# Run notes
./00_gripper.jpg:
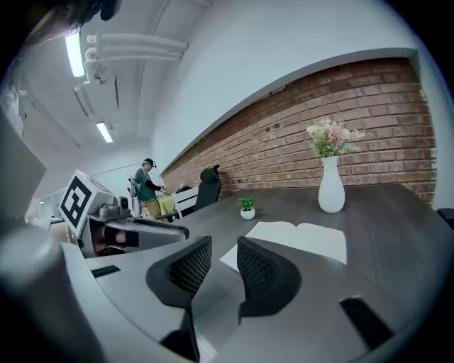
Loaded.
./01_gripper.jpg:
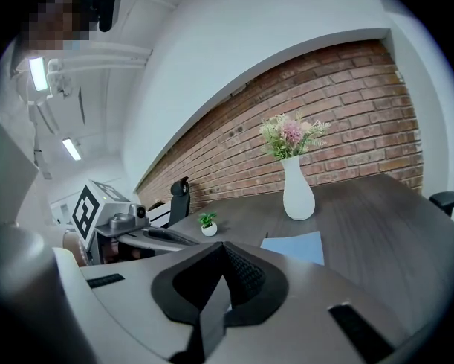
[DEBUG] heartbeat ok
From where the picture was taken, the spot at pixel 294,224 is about 311 mm away.
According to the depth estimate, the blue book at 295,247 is 215 mm from the camera.
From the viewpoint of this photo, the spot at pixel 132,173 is 2270 mm away.
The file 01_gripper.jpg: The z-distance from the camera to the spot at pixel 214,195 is 996 mm.
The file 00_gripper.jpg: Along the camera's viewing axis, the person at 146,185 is 1480 mm out.
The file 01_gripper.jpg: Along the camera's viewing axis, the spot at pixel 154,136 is 1127 mm out.
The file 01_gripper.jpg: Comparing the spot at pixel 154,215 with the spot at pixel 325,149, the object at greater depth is the spot at pixel 154,215.
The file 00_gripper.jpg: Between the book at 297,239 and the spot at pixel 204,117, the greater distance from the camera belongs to the spot at pixel 204,117.
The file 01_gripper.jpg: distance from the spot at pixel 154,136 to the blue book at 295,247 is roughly 1520 mm
